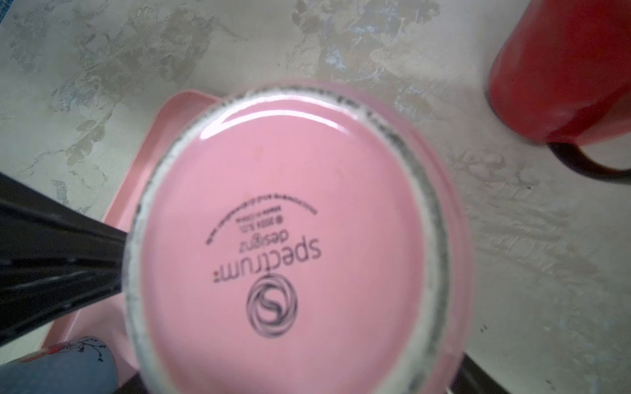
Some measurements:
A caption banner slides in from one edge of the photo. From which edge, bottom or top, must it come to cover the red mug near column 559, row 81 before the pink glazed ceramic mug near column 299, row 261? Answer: top
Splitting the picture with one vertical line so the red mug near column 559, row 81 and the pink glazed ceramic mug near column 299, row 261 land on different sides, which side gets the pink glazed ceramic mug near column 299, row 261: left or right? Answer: left
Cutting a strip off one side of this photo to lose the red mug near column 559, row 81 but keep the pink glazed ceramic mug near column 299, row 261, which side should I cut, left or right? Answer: right
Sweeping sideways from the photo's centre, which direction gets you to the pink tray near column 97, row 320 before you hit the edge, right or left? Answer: left
